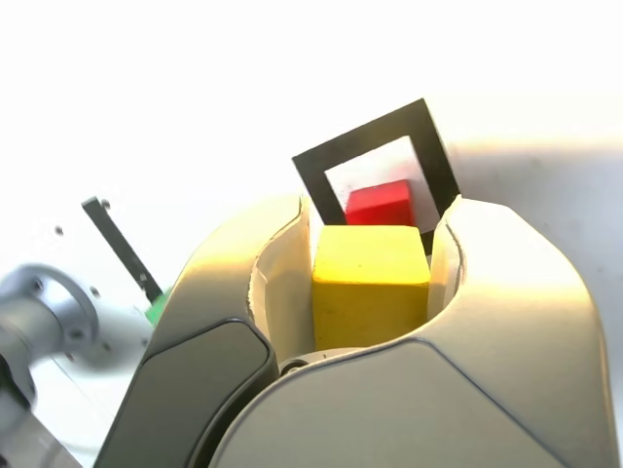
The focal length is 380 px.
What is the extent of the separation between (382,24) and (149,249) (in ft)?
0.832

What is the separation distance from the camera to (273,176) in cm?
28.1

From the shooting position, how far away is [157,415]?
6.1 centimetres

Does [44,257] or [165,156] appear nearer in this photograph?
[165,156]

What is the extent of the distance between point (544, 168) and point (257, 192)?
7.70 inches

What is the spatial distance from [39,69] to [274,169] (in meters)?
0.194

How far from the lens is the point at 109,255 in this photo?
0.346 meters

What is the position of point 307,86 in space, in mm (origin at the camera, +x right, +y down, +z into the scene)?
(-1, -97, 249)

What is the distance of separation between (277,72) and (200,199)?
0.115 m

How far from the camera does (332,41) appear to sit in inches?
9.27

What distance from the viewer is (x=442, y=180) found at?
0.256 m

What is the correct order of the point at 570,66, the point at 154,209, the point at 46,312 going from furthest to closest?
the point at 46,312, the point at 154,209, the point at 570,66

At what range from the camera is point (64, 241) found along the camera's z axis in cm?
34.9

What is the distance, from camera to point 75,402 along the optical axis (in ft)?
1.491

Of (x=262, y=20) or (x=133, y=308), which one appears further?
(x=133, y=308)

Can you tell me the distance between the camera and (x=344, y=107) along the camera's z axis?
25.0 cm

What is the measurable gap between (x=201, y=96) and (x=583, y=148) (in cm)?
25.2

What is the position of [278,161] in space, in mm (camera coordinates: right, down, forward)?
(-22, -53, 275)

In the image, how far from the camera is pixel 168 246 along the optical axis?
32.7 centimetres

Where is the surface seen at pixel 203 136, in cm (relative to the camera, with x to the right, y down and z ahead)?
(-7.7, -7.2, 27.8)

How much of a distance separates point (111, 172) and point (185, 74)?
4.19 inches

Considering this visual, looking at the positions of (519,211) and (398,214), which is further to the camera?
(519,211)

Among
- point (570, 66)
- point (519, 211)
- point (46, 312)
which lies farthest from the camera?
point (46, 312)
